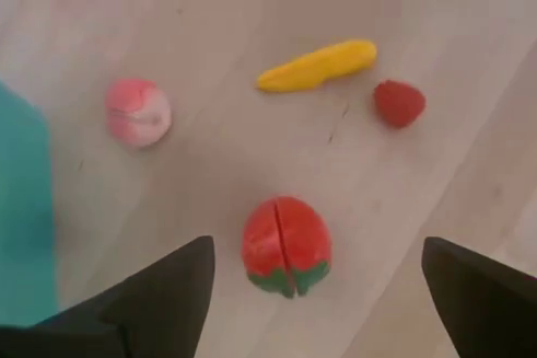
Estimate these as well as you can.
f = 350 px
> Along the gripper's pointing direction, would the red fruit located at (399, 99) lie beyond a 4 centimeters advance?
yes
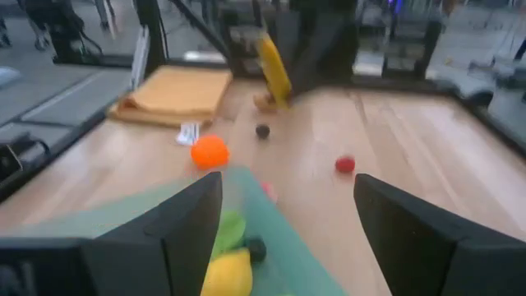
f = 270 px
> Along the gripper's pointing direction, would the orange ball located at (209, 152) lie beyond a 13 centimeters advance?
yes
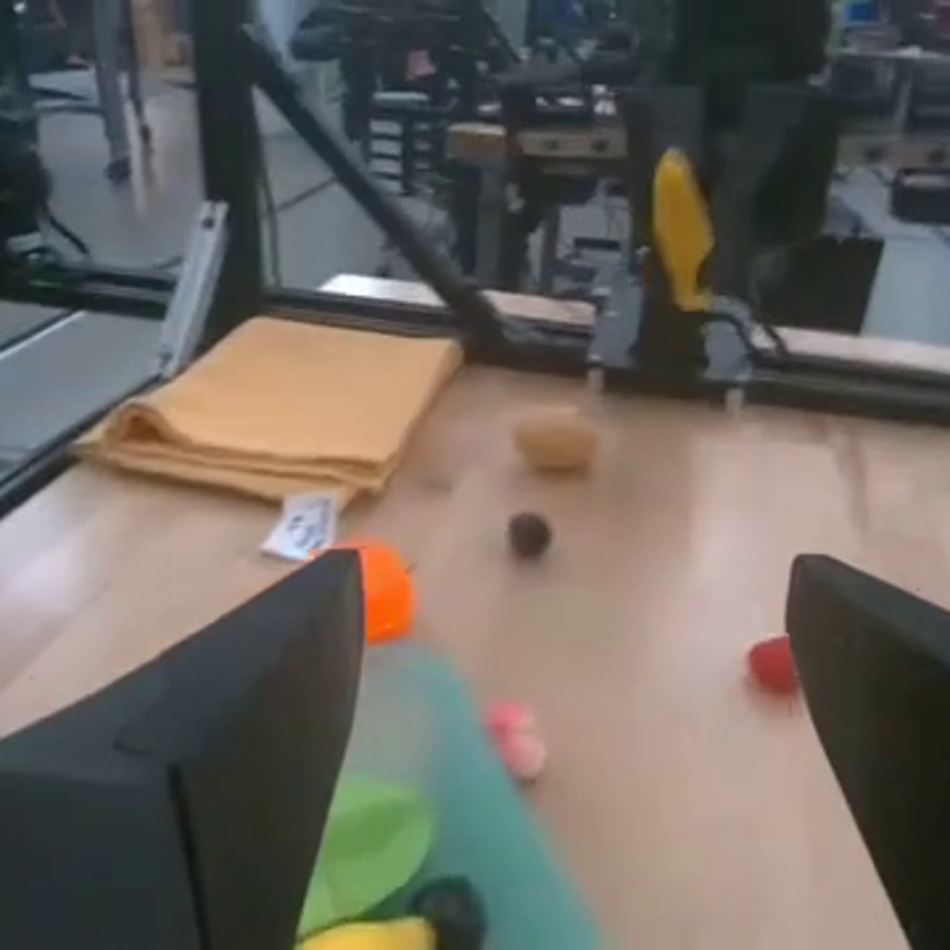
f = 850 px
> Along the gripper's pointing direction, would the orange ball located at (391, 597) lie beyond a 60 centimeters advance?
no
